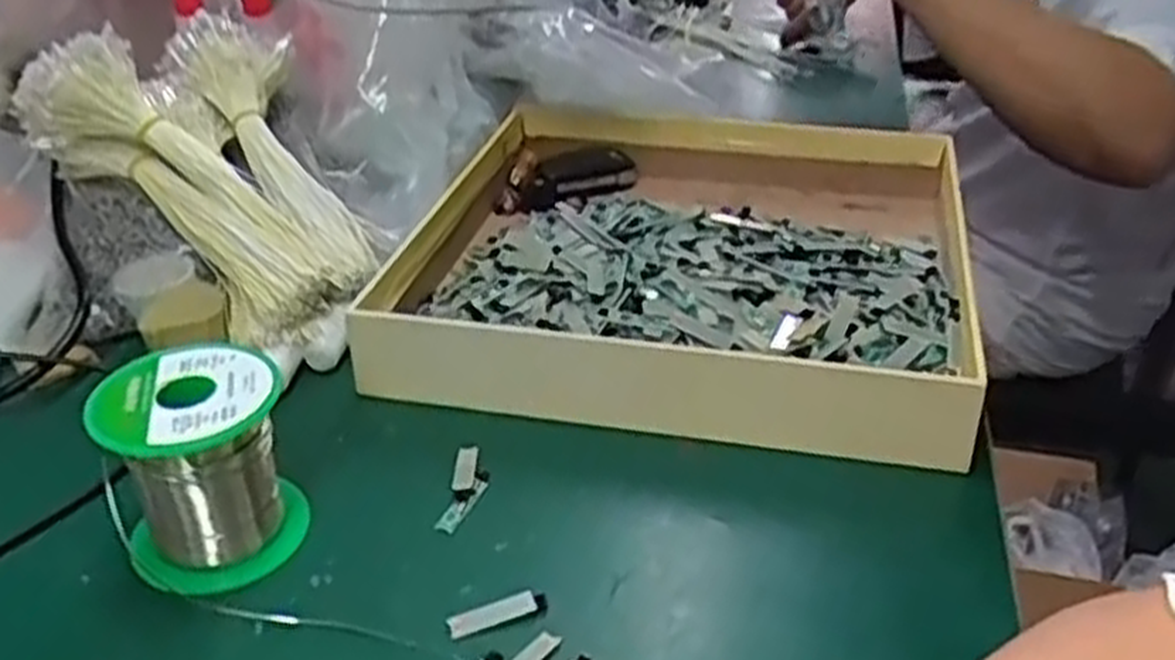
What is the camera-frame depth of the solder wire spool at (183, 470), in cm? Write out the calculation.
Opposite edges: (173, 347), (225, 592)
Real span across the view: about 9.8 cm
Span in the image = sqrt((225 - 173)^2 + (592 - 347)^2) = 250 px
Focal length: about 1060 px
Depth = focal length * real span / span in the image = 1060 * 9.8 / 250 = 41.6 cm
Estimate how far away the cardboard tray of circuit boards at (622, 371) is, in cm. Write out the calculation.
Opposite edges: (353, 303), (988, 380)
Real span across the view: about 35.7 cm
Span in the image = sqrt((988 - 353)^2 + (380 - 303)^2) = 640 px
Depth = focal length * real span / span in the image = 1060 * 35.7 / 640 = 59.1 cm
